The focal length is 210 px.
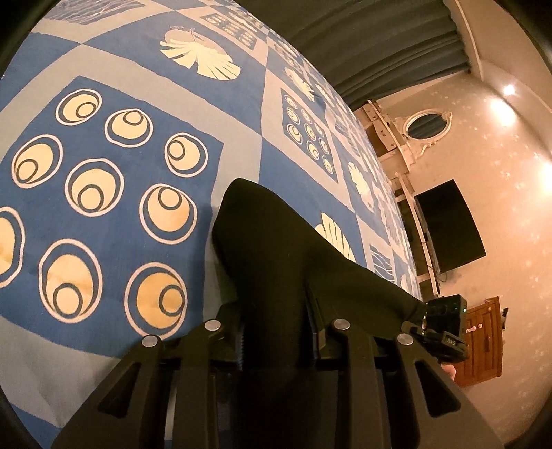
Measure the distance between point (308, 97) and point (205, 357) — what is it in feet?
1.814

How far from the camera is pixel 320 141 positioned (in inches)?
14.18

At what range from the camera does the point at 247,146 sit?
0.180 m

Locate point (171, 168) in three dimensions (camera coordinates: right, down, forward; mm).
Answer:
(-64, -38, 114)

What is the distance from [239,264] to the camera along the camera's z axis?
110mm

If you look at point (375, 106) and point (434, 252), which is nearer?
point (434, 252)

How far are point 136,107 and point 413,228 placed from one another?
6.687 ft

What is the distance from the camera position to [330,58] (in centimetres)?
188.4

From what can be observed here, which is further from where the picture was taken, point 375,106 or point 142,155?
point 375,106

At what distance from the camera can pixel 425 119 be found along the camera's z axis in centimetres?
202.6

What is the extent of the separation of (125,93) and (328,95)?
88.6 centimetres

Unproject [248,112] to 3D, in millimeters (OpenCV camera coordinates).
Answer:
(-32, -132, 207)

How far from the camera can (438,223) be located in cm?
148.3

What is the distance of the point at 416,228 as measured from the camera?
1601 millimetres

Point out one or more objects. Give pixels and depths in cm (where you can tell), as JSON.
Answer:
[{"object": "blue patterned bedspread", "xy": [104, 172], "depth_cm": 8.0}, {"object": "black pants", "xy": [276, 248], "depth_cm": 11.7}, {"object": "dark TV", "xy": [449, 224], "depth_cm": 140.8}, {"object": "wooden cabinet", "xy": [483, 338]}, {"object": "white mirror", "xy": [423, 125]}]

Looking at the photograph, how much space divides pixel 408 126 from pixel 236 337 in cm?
307.4

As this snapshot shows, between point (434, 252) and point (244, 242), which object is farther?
point (434, 252)

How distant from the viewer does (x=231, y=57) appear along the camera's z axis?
9.27 inches
